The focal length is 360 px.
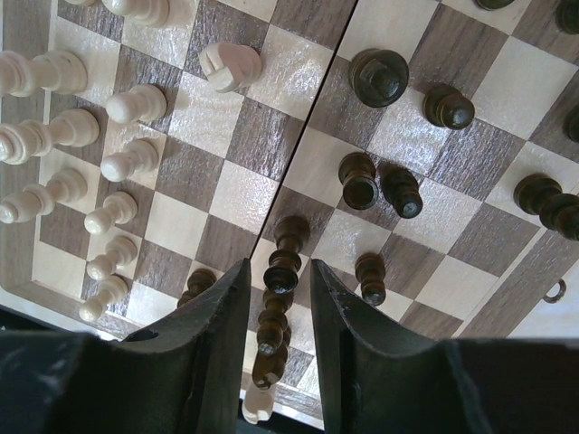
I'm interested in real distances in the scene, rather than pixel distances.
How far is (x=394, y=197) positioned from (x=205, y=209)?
0.09 meters

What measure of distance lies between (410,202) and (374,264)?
0.151ft

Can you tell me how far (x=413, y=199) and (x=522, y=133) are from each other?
0.189ft

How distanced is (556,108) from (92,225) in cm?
20.5

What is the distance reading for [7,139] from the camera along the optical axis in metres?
0.13

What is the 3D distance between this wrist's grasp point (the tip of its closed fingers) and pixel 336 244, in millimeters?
41

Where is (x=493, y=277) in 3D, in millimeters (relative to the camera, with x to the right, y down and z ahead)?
(102, 29, 175)

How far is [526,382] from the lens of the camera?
3.2 cm

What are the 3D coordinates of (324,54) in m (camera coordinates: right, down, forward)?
(0.014, -0.067, 0.144)

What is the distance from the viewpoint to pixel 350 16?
0.14 metres

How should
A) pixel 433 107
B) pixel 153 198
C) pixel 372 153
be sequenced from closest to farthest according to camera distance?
pixel 433 107 < pixel 372 153 < pixel 153 198

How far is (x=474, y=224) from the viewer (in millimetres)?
165

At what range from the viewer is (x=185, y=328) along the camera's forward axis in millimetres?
78

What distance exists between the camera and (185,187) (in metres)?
0.18

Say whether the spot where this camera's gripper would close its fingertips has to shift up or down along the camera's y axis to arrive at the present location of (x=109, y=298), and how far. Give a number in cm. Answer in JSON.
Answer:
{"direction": "down", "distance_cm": 2.5}

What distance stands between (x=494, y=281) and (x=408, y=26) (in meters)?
0.13

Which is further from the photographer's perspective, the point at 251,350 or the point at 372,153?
the point at 251,350

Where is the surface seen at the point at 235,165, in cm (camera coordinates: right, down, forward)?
(-2.6, -2.6, 16.9)

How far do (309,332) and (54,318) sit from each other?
197 mm

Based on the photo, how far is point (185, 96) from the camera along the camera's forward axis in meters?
0.16

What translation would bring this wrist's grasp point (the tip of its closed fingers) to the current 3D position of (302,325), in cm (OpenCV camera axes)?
(1.1, 4.1, 5.4)

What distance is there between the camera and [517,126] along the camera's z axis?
0.14 metres

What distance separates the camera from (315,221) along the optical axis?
175mm

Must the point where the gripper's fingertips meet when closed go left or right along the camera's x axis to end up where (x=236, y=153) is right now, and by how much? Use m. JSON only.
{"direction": "left", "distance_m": 0.021}

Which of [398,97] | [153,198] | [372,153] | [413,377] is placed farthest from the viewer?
[153,198]

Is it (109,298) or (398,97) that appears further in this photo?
(109,298)
